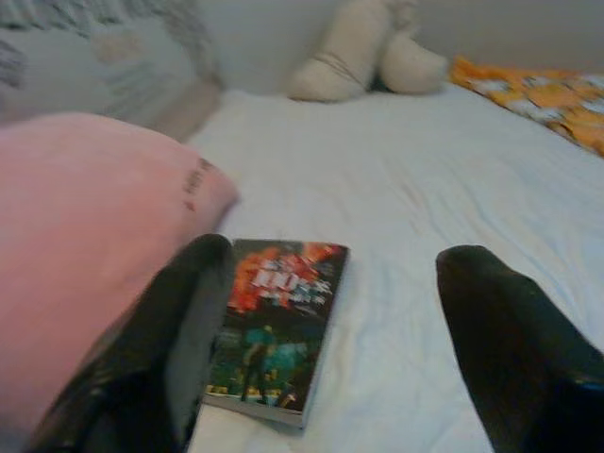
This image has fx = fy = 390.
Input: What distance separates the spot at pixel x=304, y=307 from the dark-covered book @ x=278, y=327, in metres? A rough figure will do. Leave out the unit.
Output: 0.03
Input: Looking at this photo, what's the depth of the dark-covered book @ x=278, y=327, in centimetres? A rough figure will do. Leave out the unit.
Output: 34
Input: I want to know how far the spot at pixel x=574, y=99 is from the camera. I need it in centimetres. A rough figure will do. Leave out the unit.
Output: 97
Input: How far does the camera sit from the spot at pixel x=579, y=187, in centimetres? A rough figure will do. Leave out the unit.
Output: 58
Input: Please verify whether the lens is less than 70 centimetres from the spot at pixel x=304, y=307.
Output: yes
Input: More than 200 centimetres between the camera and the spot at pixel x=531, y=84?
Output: no
